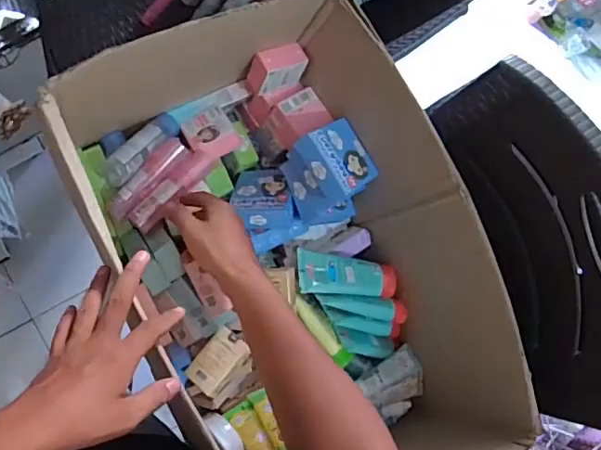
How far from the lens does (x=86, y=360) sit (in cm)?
41.0

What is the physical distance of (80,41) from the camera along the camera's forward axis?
87.7 centimetres

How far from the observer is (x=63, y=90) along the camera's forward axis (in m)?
0.503

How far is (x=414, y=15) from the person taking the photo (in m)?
0.695

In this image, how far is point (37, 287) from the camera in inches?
48.79

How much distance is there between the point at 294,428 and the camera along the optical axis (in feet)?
1.517

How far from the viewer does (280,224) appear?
74.8 centimetres

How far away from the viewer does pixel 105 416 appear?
388 millimetres

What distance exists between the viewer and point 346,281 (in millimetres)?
744
